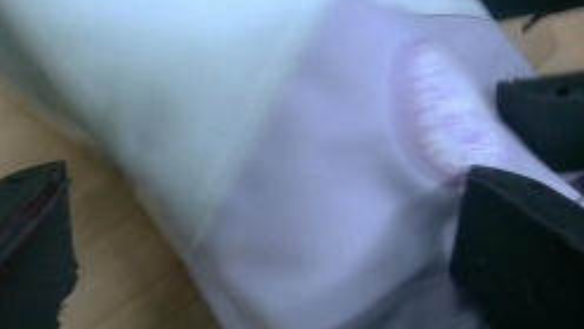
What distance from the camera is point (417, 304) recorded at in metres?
0.089

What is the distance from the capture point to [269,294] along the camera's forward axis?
8.4 centimetres

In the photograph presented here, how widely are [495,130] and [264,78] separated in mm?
46

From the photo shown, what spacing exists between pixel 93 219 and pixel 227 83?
3.01 inches

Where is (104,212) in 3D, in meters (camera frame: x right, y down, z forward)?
(-0.053, 0.014, 0.138)

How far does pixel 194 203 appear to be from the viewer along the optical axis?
0.273ft

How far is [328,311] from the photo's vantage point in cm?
8.3

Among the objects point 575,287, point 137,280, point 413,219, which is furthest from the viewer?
point 137,280

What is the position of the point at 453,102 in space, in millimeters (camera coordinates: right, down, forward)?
(28, -11, 95)

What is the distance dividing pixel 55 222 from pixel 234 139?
0.119 feet

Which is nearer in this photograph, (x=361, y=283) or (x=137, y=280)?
(x=361, y=283)

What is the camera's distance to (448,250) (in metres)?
0.093

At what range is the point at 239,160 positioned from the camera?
0.081 m

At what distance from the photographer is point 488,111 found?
10.3 centimetres

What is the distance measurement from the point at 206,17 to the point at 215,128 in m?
0.018

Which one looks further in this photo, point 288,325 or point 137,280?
point 137,280

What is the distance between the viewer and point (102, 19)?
8.2cm

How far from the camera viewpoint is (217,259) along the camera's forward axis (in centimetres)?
8.5

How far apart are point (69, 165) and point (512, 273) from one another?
11.4 centimetres

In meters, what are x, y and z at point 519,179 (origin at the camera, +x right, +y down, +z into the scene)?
(0.035, 0.003, 0.086)

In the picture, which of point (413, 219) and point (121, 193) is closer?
point (413, 219)

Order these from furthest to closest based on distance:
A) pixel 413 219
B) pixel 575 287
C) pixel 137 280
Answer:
pixel 137 280, pixel 413 219, pixel 575 287

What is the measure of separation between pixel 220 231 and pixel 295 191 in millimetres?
14
